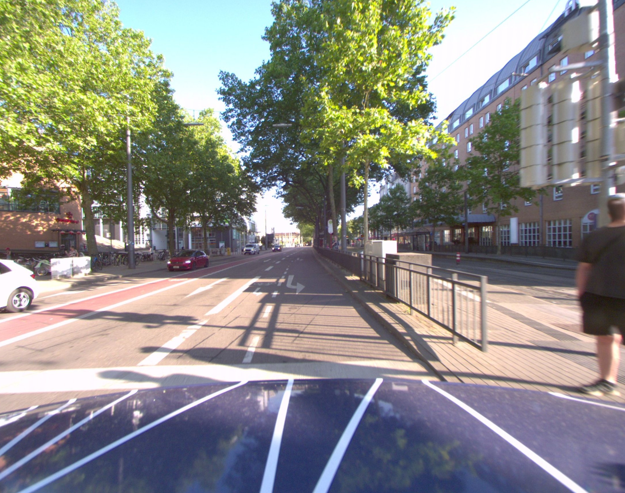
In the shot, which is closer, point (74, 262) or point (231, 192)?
point (74, 262)

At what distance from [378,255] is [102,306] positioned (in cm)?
838

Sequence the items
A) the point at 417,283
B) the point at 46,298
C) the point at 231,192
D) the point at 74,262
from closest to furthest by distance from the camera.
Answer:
the point at 417,283 < the point at 46,298 < the point at 74,262 < the point at 231,192

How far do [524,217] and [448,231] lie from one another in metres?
18.6

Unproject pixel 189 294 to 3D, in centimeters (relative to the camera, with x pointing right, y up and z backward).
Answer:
(-442, -172, -896)

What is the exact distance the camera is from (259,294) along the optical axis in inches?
340

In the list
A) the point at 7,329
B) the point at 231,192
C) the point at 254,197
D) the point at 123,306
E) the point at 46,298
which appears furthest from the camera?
the point at 254,197

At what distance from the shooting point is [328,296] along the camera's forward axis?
26.0ft

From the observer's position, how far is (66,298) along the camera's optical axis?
28.5 ft

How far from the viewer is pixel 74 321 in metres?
5.79

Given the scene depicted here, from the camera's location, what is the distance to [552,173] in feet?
12.1

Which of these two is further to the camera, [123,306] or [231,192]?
[231,192]

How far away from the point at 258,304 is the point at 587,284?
245 inches

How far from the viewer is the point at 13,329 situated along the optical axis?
17.4 feet

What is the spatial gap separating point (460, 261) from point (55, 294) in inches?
945

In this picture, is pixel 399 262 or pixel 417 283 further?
pixel 399 262

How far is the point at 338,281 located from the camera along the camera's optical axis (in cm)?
1014

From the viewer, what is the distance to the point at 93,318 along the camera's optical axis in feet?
19.7

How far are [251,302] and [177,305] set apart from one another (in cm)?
217

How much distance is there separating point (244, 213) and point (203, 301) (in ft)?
108

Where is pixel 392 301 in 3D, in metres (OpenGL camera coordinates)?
(1.76, -1.23, -6.03)

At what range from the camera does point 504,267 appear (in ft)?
53.2

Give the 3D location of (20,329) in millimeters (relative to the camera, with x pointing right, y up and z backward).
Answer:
(-6530, -1858, -5283)
